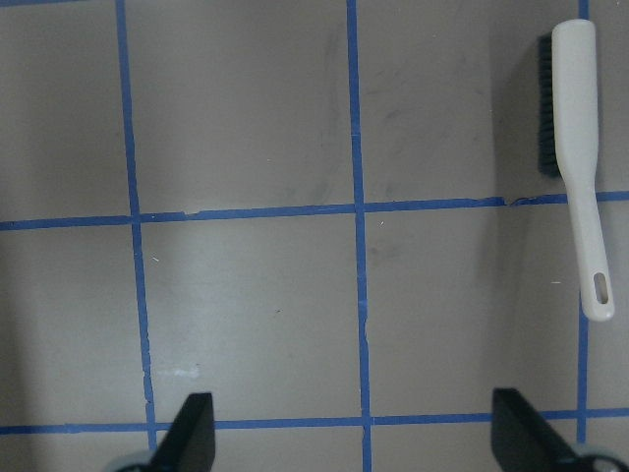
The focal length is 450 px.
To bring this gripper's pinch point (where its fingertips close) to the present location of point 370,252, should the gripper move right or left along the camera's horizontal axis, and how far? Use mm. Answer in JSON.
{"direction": "right", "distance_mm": 43}

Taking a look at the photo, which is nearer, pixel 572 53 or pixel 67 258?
pixel 572 53

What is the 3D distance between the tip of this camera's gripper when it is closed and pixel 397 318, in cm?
34.8

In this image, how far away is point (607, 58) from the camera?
1.528 ft

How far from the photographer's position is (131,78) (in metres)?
0.480

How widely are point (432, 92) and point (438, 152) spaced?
6.2cm

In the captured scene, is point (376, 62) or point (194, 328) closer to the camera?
point (376, 62)

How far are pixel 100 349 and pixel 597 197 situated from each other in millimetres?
568

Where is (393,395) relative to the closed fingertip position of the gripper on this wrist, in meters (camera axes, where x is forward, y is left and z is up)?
(0.347, -0.071, -0.122)

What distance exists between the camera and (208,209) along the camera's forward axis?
492 mm

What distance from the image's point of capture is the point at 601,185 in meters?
0.479

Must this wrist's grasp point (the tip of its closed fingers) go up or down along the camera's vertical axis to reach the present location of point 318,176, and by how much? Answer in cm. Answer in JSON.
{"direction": "up", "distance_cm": 12.0}

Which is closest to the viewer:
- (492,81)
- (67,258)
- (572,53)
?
(572,53)

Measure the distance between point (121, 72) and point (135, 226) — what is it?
0.539ft

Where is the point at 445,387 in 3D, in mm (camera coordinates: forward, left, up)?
(504, -139, -172)

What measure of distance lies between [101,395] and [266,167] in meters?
0.322

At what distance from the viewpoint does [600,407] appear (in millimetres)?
501

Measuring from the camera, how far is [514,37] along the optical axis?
1.531 ft

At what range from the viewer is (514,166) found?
47.9 centimetres

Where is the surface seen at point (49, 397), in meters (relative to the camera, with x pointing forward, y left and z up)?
(0.520, 0.311, -0.190)

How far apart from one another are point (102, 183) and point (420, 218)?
1.131 ft

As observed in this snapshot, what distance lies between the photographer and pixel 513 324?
19.50 inches

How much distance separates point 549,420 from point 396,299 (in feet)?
0.722

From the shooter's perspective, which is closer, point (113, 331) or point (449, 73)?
point (449, 73)

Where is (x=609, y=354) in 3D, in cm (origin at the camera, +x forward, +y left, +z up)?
(49.5, -31.7, -13.3)

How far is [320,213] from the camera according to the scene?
0.489m

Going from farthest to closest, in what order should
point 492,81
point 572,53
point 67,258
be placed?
point 67,258 > point 492,81 > point 572,53
